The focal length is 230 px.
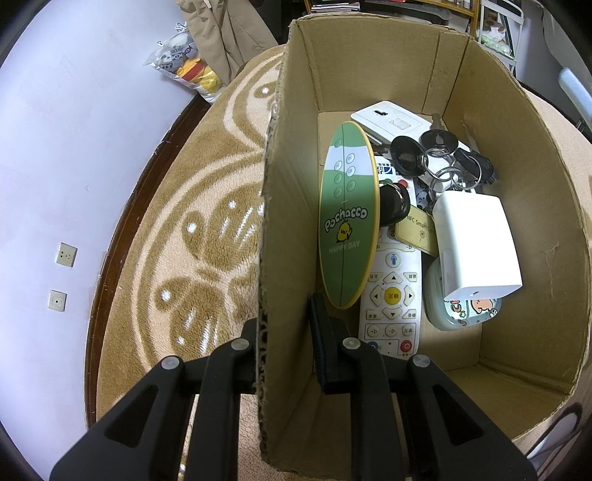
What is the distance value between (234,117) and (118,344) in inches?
13.23

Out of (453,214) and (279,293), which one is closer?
(279,293)

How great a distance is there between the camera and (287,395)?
7.9 cm

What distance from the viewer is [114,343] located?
0.209 meters

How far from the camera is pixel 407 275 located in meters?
0.133

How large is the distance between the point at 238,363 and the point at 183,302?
157mm

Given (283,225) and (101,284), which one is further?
(101,284)

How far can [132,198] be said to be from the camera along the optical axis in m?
0.816

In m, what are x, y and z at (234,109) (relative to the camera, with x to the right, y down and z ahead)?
(-0.083, -0.187, 0.277)

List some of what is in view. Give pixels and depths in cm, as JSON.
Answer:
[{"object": "plush toy bag", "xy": [185, 70], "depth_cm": 66.7}, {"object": "green oval Pochacco case", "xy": [348, 222], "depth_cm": 11.6}, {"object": "white block charger", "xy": [477, 248], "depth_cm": 9.6}, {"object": "open cardboard box", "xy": [281, 207], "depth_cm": 7.9}, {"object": "white remote", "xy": [392, 292], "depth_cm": 13.2}]

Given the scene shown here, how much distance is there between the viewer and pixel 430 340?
12.8 centimetres

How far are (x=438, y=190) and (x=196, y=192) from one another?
0.234 m

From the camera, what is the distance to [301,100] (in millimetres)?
117

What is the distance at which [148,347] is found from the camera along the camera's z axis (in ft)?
0.639

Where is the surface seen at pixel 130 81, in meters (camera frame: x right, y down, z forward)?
(-0.662, -0.651, 0.571)

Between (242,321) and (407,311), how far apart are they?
12.5 centimetres

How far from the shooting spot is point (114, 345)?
20.8cm

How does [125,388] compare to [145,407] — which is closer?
[145,407]
